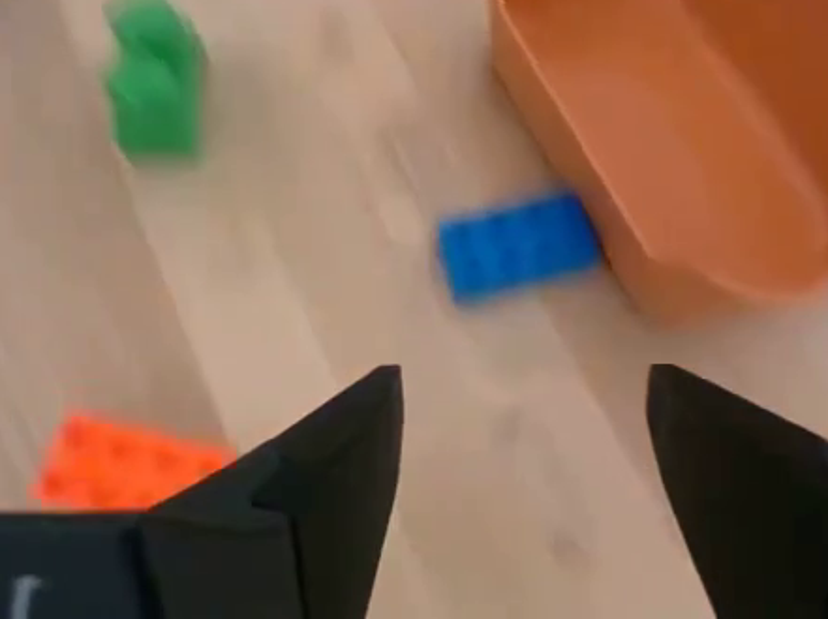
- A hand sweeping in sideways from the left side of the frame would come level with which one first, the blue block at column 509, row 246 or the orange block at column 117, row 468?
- the orange block
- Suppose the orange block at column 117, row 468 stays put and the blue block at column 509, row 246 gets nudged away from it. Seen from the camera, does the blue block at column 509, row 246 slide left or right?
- right
